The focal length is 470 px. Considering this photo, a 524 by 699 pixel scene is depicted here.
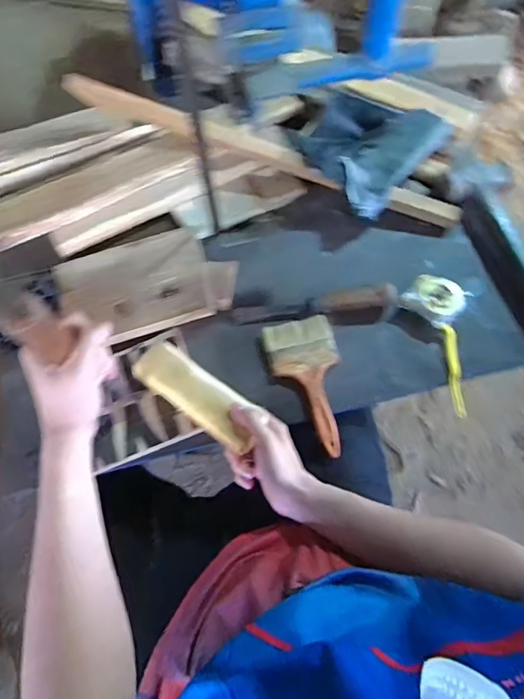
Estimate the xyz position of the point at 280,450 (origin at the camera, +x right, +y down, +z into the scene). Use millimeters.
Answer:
(21, 115, 529)

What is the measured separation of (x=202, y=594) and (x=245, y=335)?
0.321 metres

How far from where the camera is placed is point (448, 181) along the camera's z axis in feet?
2.313

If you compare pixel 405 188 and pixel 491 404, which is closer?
pixel 405 188

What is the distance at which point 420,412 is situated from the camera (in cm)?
135.3

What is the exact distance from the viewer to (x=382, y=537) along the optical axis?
47.2cm

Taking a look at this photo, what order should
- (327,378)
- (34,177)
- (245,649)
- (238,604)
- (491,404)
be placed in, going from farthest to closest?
(491,404) → (34,177) → (327,378) → (238,604) → (245,649)

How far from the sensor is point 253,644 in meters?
0.418

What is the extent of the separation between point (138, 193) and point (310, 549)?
560 millimetres

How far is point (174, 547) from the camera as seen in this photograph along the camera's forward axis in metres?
0.598

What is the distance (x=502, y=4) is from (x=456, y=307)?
4.849 ft

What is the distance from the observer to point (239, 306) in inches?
26.84

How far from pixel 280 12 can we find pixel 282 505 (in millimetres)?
969

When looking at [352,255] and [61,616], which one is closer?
[61,616]

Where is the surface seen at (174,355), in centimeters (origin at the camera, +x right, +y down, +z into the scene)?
(-11.0, 0.7, 58.7)

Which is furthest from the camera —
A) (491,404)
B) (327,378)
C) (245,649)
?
(491,404)

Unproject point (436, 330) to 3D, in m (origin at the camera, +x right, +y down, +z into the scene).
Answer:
(0.242, -0.026, 0.645)

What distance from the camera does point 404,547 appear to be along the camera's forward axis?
462mm

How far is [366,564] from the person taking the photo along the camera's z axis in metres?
0.477

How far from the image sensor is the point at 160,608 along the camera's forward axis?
22.31 inches

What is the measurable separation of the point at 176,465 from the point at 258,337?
0.770 m

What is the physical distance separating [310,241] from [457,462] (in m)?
0.890

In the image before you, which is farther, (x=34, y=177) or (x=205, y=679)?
(x=34, y=177)
